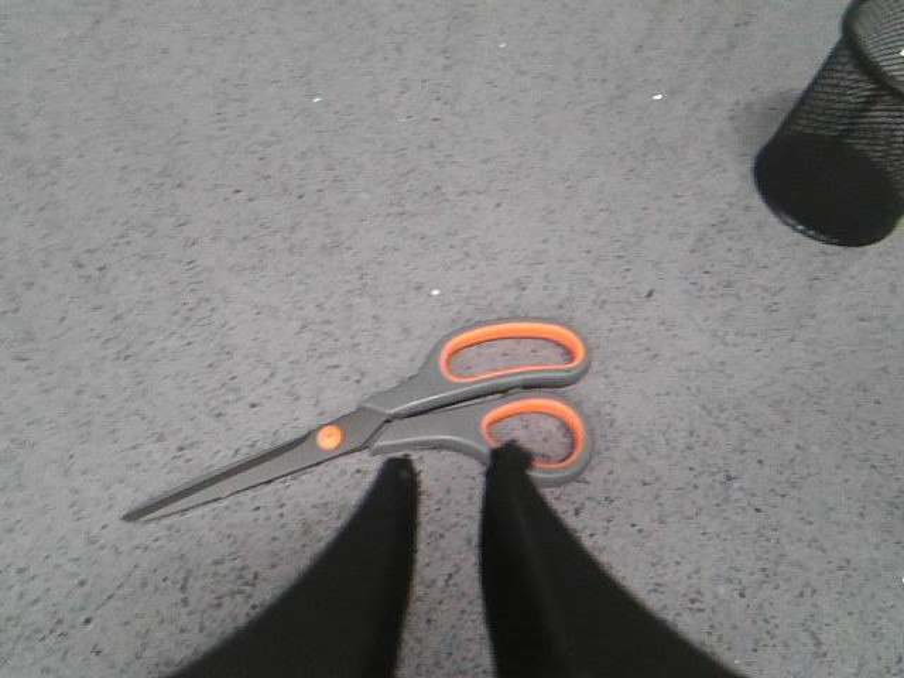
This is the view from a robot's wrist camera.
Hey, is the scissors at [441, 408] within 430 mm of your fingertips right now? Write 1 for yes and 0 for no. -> 1
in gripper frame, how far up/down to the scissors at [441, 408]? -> down by 75 mm
